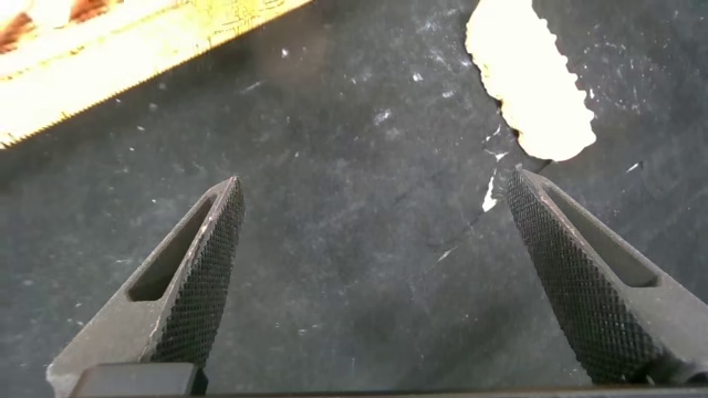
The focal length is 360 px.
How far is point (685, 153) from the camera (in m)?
0.339
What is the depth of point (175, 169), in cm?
24.8
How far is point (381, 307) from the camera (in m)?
0.268
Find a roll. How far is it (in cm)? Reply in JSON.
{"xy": [531, 83], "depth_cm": 29.2}
